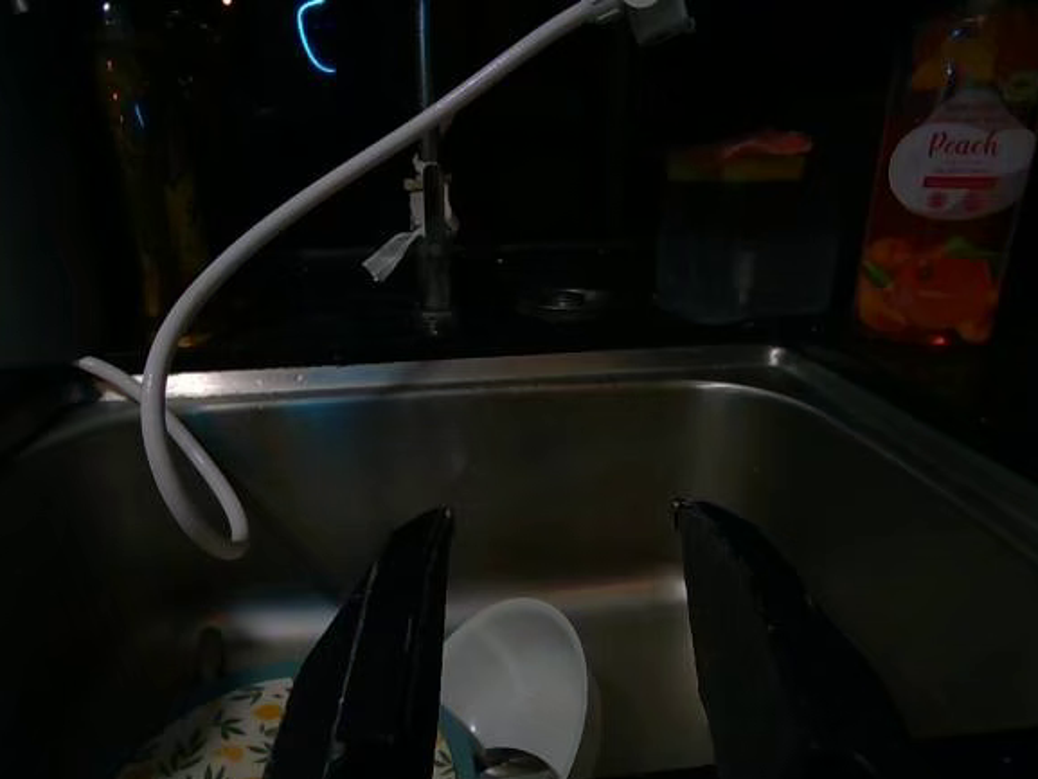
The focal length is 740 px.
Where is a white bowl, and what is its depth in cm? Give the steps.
Position in the image: (515, 673)
Endpoints: (490, 747), (551, 607)
Apparent size = √((551 − 490)² + (747 − 607)²) = 153 px
Actual size ≈ 10.2 cm
Depth = focal length × actual size / apparent size = 740 × 10.2 / 153 = 49.3 cm
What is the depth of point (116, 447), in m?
0.498
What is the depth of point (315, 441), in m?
0.540
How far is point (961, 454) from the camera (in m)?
0.402
